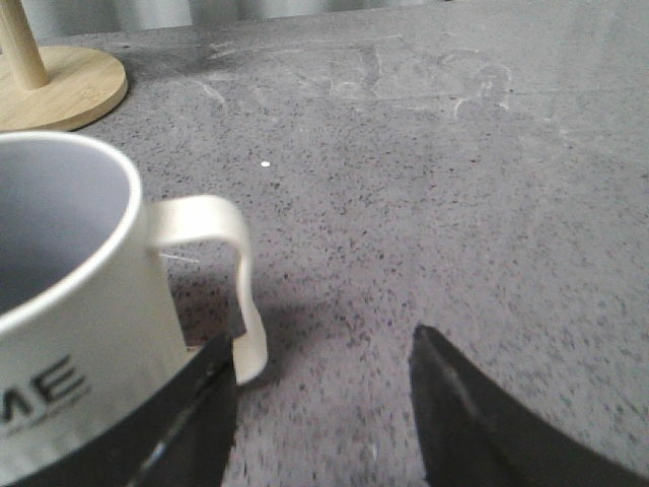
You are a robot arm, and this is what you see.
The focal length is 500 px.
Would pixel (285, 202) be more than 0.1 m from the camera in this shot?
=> yes
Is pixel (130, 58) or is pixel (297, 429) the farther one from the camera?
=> pixel (130, 58)
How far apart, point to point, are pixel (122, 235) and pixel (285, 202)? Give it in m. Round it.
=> 0.16
